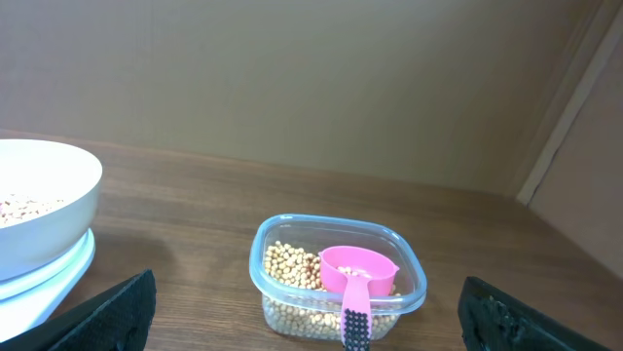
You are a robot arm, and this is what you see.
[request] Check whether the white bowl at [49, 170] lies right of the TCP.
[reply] no
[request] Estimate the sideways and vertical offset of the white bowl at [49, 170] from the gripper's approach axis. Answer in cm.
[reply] left 27.8cm, then down 6.3cm
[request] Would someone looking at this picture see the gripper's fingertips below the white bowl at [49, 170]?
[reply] yes
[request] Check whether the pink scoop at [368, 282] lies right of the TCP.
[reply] yes
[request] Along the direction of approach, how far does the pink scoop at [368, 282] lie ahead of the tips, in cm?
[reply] 13.7cm
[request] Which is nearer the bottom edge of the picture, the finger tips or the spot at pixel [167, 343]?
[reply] the spot at pixel [167, 343]
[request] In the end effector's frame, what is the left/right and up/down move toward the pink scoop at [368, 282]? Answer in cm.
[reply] right 5.1cm, then down 12.5cm
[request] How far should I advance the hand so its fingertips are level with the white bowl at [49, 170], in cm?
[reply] 23.2cm
